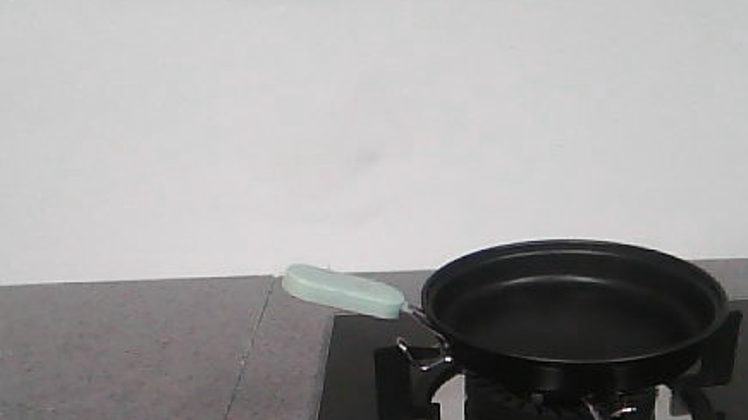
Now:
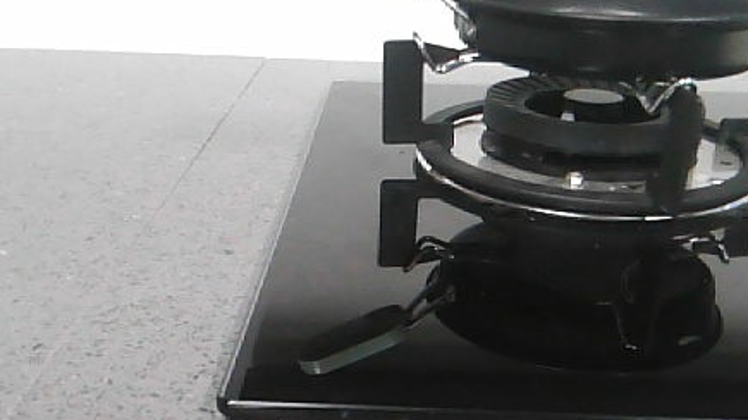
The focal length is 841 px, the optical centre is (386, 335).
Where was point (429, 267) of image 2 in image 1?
out of view
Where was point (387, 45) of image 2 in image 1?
[377, 355]
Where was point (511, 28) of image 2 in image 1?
[479, 358]
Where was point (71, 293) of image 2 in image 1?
out of view
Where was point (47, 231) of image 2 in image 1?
out of view
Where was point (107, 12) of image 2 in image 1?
[131, 251]
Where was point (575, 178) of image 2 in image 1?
out of view
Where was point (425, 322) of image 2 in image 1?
out of view
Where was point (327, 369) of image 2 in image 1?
out of view
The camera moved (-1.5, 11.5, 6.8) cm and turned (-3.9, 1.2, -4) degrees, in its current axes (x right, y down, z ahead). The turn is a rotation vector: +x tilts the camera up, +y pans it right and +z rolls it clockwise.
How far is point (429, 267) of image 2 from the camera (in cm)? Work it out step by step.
In image 1: out of view, so can't triangulate
Depth ~ 33.3 cm
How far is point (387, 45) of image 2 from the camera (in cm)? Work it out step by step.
In image 1: (377, 355)
Lens distortion: small
Without the rotation = (377, 355) rotated by (3.9, -1.2, 4) degrees = (360, 296)
Parallax in y = 296 - 45 = 251 px
Pixels from centre = 296 - 335 = -39 px
Depth = (focal length * move down - pixels from centre * move ahead) / parallax = (841 * 11.5 - (-39) * 6.8) / 251 = (9671.5 - (-265.2)) / 251 = 9936.7 / 251 = 39.6 cm
